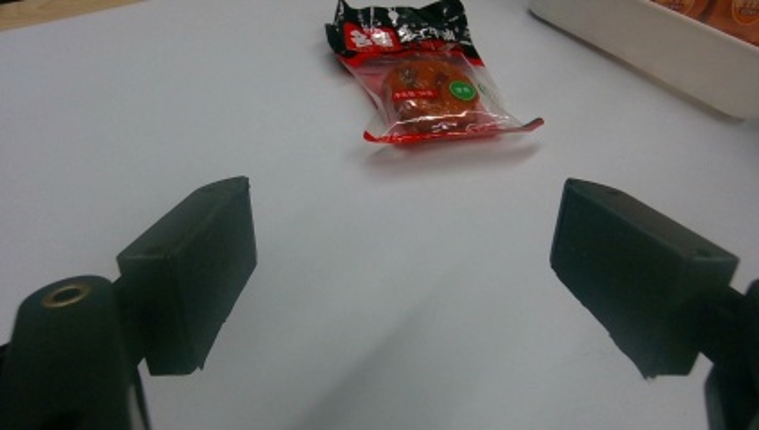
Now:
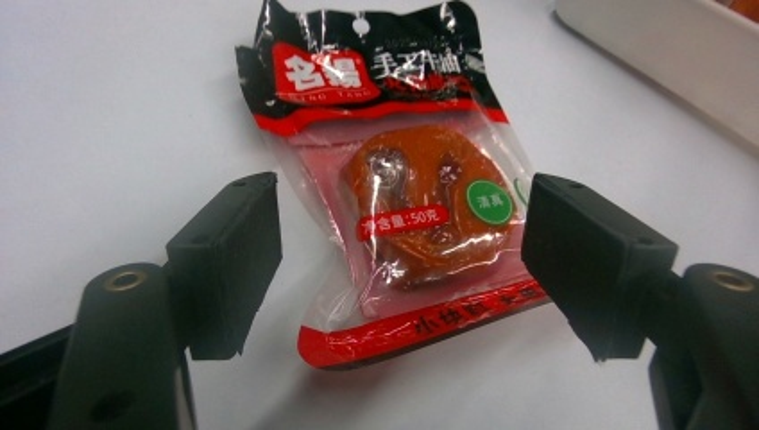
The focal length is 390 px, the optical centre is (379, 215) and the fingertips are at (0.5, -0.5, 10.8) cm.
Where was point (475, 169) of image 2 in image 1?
[456, 77]
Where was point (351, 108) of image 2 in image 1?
[387, 54]
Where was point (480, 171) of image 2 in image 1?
[459, 78]
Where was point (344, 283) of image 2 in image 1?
[384, 123]
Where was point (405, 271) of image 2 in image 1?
[414, 113]
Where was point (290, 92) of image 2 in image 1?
[353, 47]
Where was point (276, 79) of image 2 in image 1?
[346, 41]
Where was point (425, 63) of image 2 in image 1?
[432, 34]
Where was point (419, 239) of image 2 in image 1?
[422, 102]
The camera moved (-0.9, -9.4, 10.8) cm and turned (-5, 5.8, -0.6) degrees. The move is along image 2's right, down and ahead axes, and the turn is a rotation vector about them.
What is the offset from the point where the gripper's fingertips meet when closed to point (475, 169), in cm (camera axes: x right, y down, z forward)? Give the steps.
Same point in image 1: (456, 77)
Lens distortion: small
Without the rotation = (456, 77) rotated by (5, -5.8, 0.6) degrees = (419, 40)
Shift in y = 40 - 169 = -129 px
Pixels from centre = 40 - 215 = -175 px
Depth = (focal length × move down - pixels from centre × move ahead) / shift = (390 × (-9.4) - (-175) × 10.8) / (-129) = (-3666 - (-1890)) / (-129) = -1776 / (-129) = 13.8 cm
Right of the camera = (x - centre x) × depth / focal length = (475 - 379) × 13.8 / 390 = 3.4 cm
Down from the camera = (y - centre y) × depth / focal length = (169 - 215) × 13.8 / 390 = -1.6 cm
From the fingertips = (right, down, depth) - fingertips = (3.4, -1.6, 13.8) - (0.5, -0.5, 10.8) = (2.9, -1.1, 3.0) cm
Is that point where the fingertips would close? no
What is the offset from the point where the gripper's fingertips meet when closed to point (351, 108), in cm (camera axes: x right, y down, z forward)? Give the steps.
Same point in image 1: (387, 54)
Lens distortion: small
Without the rotation = (387, 54) rotated by (5, -5.8, 0.6) degrees = (349, 12)
Shift in y = 12 - 108 = -96 px
Pixels from centre = 12 - 215 = -203 px
Depth = (focal length × move down - pixels from centre × move ahead) / shift = (390 × (-9.4) - (-203) × 10.8) / (-96) = (-3666 - (-2192.4)) / (-96) = -1473.6 / (-96) = 15.3 cm
Right of the camera = (x - centre x) × depth / focal length = (351 - 379) × 15.3 / 390 = -1.1 cm
Down from the camera = (y - centre y) × depth / focal length = (108 - 215) × 15.3 / 390 = -4.2 cm
From the fingertips = (right, down, depth) - fingertips = (-1.1, -4.2, 15.3) - (0.5, -0.5, 10.8) = (-1.6, -3.7, 4.5) cm
Is that point where the fingertips would close? no
